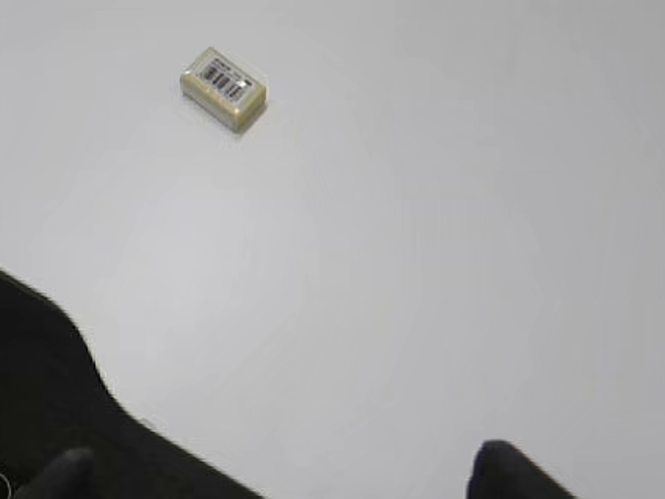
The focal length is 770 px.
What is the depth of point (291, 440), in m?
0.300
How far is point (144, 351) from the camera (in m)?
0.305
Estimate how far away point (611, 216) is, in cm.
33.6
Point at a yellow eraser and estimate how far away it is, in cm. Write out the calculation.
Position in the image: (213, 82)
Edge pixels: (192, 64), (256, 113)
Size in pixels = sqrt((256 - 192)^2 + (113 - 64)^2) = 81 px
Actual size: about 3.4 cm
Depth = focal length * actual size / size in pixels = 770 * 3.4 / 81 = 32.3 cm
